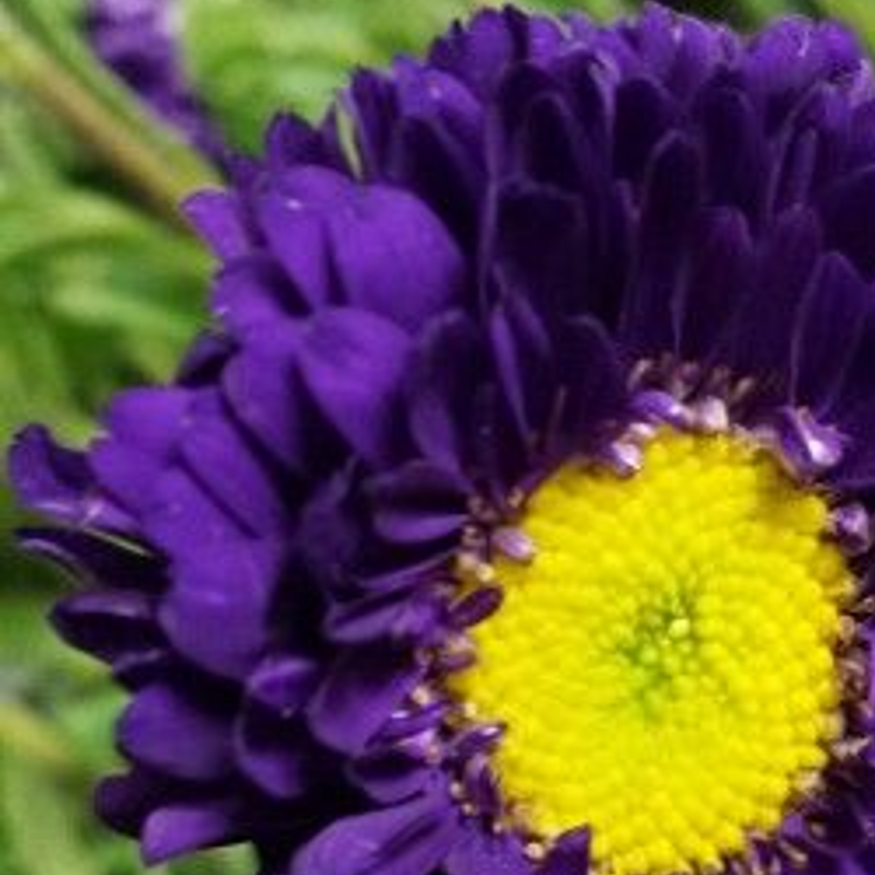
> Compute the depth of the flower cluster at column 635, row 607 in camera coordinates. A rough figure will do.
Close to 16 cm.
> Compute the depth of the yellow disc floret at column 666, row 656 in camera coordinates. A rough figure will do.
Close to 16 cm.
